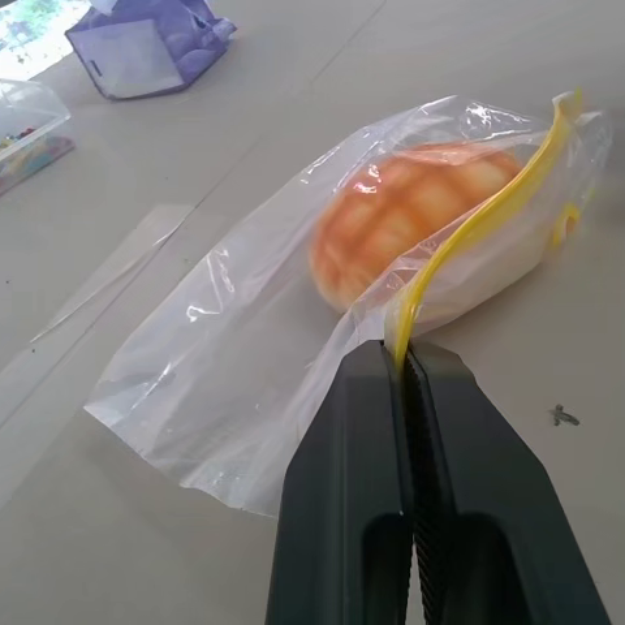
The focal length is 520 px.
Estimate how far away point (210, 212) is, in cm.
28.4
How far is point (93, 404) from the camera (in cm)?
20.3
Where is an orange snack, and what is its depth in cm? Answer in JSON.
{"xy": [401, 198], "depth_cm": 18.7}
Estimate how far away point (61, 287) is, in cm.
27.0
